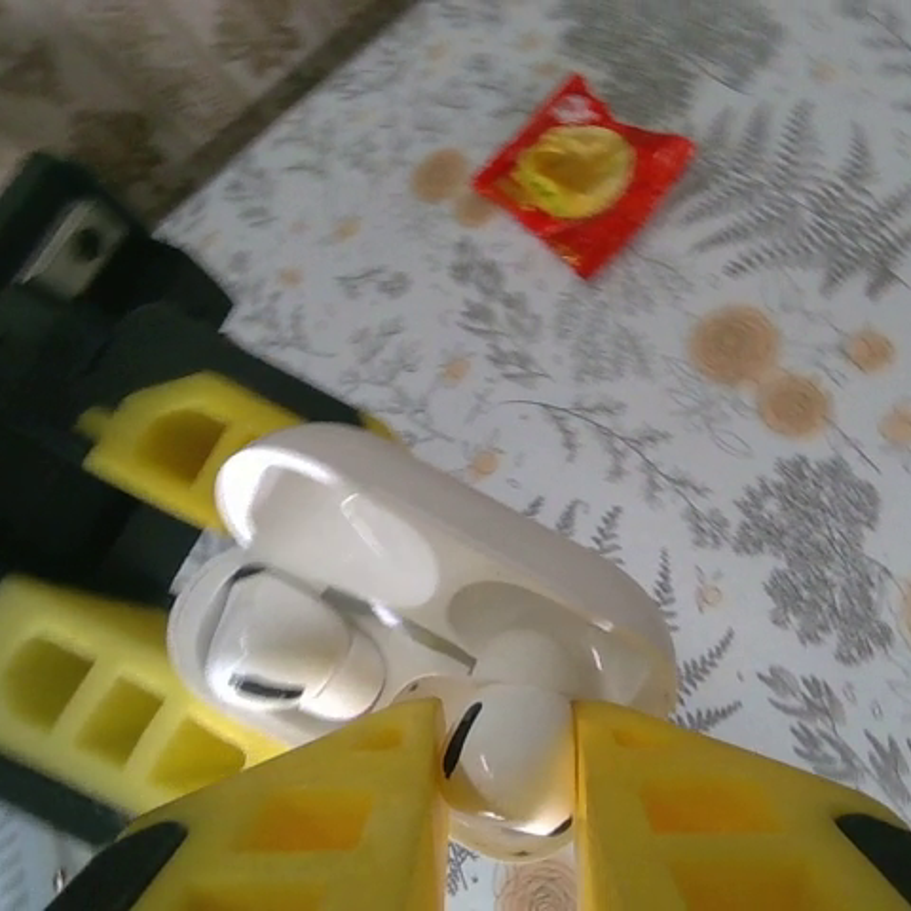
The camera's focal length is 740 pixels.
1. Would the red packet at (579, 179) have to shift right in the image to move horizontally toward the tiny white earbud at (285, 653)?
No.
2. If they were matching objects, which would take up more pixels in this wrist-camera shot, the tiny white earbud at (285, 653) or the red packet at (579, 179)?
The tiny white earbud.
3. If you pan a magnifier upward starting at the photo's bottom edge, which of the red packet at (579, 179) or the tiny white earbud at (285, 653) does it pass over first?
The tiny white earbud.
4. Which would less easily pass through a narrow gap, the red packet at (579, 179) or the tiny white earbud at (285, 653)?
The red packet.
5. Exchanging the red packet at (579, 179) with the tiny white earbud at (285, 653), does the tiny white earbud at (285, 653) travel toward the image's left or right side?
Right.
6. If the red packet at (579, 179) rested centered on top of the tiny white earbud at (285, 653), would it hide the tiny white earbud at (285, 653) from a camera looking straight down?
Yes.
